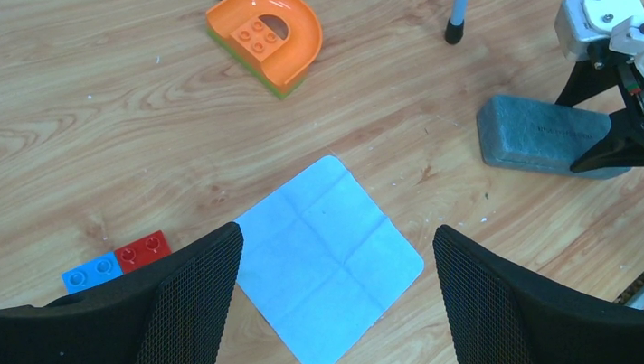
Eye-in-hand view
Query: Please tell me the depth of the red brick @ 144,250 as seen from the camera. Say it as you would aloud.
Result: Twenty-six centimetres.
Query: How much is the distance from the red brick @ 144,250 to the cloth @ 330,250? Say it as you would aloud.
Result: Fourteen centimetres.
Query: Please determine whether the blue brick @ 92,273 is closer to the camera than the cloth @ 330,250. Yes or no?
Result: Yes.
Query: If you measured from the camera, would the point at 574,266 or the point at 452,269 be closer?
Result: The point at 452,269.
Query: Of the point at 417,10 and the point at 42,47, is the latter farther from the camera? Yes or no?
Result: No.
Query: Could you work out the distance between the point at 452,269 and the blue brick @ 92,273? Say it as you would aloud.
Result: Twenty-three centimetres.
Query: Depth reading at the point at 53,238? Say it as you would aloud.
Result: Twenty-nine centimetres.
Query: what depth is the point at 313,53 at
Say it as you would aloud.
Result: Thirty-six centimetres.
